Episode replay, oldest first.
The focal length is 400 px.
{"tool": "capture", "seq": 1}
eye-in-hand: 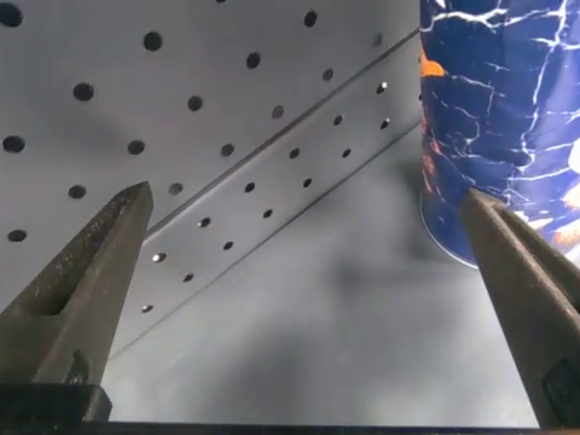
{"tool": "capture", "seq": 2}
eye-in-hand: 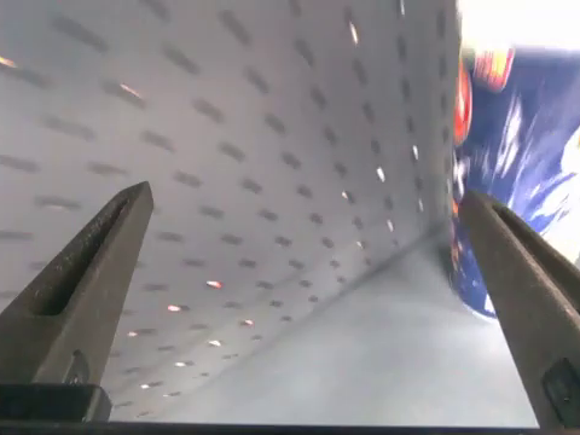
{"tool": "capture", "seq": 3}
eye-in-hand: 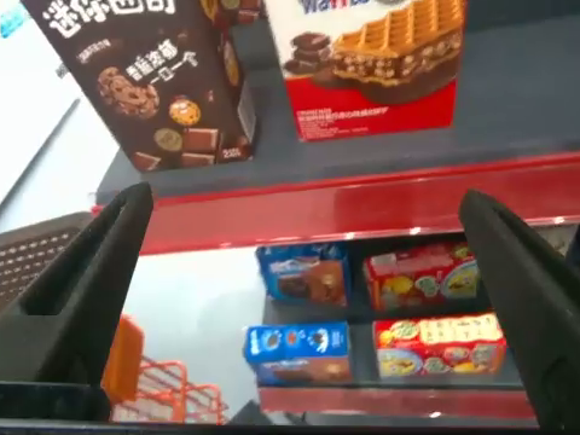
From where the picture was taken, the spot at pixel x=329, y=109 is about 211 millimetres away.
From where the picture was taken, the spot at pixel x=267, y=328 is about 456 millimetres away.
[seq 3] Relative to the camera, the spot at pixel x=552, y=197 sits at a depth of 203 millimetres.
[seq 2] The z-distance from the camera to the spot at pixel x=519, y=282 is 95 millimetres.
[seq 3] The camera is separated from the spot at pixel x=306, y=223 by 229 millimetres.
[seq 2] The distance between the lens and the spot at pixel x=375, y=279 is 312 millimetres.
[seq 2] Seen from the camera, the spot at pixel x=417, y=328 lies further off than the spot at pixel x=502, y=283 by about 177 millimetres.
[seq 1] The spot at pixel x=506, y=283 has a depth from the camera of 99 millimetres.
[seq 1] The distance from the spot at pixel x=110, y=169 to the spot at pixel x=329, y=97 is 88 millimetres.
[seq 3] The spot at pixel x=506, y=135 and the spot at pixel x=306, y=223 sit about 114 millimetres from each other.
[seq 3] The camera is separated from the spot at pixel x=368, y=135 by 224 millimetres.
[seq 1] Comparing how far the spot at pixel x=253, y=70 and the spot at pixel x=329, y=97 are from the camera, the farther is the spot at pixel x=329, y=97.
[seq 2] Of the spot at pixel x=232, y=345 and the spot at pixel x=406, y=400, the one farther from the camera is the spot at pixel x=232, y=345.
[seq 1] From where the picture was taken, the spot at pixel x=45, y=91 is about 102 millimetres away.
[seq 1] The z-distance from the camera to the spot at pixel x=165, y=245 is 163 millimetres.
